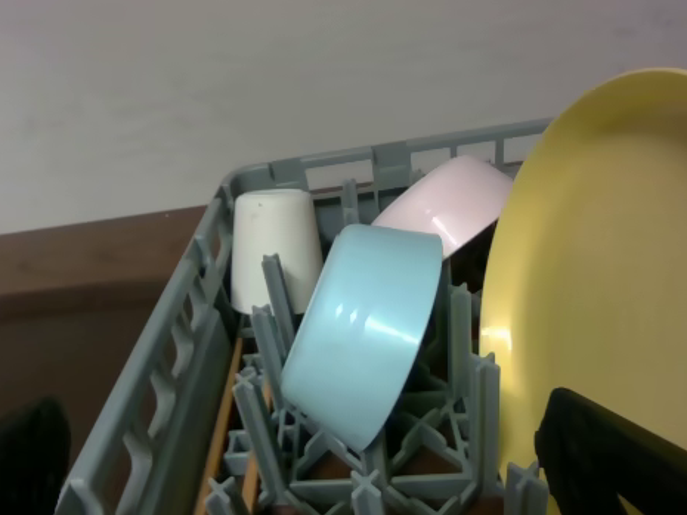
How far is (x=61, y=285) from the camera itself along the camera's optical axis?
496 millimetres

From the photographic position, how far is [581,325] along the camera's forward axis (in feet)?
0.75

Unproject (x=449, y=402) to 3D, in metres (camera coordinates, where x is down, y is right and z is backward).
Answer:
(0.084, 0.061, -0.285)

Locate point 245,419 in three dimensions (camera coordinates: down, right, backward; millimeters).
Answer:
(75, -45, -218)

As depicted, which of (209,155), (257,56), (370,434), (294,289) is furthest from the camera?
(209,155)

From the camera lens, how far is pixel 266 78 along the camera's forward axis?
0.55 m

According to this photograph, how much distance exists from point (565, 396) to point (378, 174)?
1.183 feet

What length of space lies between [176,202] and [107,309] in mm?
222

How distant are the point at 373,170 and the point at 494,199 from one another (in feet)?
0.53

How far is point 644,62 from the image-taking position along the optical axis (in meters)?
0.55

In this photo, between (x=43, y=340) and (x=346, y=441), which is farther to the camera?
(x=43, y=340)

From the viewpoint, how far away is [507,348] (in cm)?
26.6

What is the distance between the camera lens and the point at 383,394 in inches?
8.00

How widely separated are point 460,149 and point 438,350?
212 millimetres

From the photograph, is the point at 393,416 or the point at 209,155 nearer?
the point at 393,416

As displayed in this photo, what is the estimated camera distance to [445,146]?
0.44m

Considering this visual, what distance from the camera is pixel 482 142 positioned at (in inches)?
17.61

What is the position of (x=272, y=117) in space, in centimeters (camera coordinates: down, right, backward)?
(-16.9, -8.6, -57.3)

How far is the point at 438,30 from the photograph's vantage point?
529 millimetres

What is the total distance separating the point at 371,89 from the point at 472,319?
0.37 meters

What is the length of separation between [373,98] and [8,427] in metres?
0.54

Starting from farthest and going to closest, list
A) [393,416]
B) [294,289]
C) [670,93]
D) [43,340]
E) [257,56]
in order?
[257,56]
[43,340]
[294,289]
[393,416]
[670,93]

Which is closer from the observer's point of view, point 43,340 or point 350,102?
point 43,340
